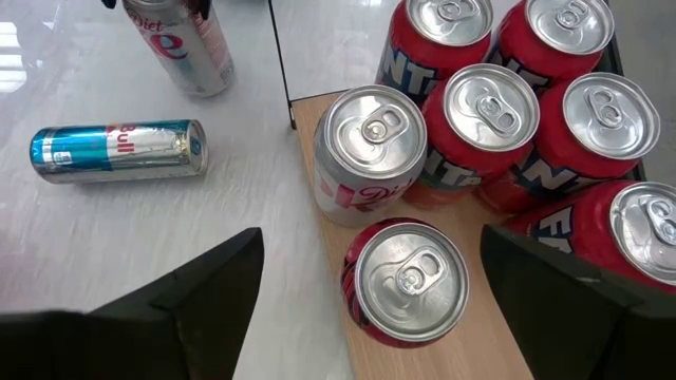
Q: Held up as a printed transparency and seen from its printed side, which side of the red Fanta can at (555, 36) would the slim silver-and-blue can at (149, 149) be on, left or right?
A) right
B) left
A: B
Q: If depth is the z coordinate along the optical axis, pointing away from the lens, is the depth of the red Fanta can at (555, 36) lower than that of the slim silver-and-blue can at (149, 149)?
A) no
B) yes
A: B
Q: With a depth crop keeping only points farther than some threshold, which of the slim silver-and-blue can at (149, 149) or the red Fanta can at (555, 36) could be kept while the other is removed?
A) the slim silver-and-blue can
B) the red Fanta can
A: A
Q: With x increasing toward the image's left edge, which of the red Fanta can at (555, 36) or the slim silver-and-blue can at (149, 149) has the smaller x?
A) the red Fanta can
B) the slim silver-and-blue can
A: A
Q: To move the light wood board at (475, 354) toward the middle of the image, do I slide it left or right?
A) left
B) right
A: A
